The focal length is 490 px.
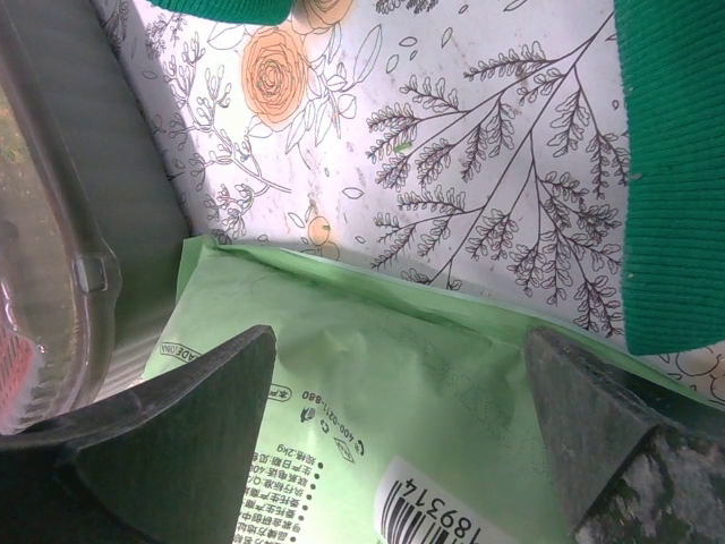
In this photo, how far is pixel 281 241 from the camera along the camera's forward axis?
0.214 m

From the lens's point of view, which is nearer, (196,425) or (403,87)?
(196,425)

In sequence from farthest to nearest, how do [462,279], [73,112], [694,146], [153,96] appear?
[153,96], [73,112], [462,279], [694,146]

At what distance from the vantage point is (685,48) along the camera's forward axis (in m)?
0.088

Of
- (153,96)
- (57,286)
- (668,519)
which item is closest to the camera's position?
(668,519)

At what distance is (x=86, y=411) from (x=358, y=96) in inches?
5.12

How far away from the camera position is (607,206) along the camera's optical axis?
0.127 m

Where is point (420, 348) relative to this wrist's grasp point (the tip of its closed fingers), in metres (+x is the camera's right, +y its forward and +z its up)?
(0.007, 0.004, -0.004)

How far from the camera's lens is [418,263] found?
170mm

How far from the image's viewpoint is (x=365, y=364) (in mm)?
154

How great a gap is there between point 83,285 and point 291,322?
87mm

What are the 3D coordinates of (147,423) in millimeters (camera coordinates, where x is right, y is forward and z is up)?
(-34, 81, -24)

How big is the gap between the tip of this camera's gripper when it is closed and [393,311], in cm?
1.9

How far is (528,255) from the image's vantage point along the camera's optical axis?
144 millimetres

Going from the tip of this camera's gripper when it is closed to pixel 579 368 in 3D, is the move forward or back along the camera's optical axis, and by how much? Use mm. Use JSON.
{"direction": "back", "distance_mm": 46}

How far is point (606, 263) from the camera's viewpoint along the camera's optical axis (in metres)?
0.130

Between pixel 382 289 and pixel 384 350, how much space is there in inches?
1.00

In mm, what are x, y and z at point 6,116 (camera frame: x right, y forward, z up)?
(-136, 199, 60)

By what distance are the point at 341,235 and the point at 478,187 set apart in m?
0.061

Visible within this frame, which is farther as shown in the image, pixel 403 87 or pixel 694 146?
pixel 403 87

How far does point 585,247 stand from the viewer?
0.133 meters

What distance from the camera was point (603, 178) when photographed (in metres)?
0.127

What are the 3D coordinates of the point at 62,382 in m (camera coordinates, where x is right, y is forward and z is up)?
(-0.127, 0.217, -0.047)

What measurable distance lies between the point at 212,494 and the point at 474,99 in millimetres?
126

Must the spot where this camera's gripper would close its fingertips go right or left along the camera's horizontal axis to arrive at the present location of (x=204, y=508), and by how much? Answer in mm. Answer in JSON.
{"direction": "left", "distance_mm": 43}

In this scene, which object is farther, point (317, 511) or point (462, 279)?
point (462, 279)
